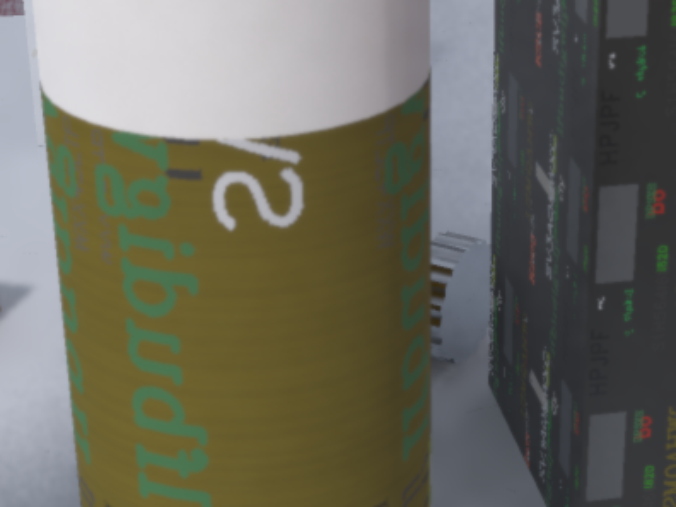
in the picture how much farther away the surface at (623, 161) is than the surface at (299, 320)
approx. 70 millimetres

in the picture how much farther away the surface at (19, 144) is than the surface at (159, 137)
approx. 402 millimetres

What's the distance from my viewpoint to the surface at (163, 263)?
approx. 349 millimetres

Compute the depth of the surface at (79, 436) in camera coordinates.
approx. 389 millimetres

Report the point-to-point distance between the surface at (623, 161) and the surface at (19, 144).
approx. 369 millimetres

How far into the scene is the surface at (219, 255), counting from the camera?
approx. 345 millimetres

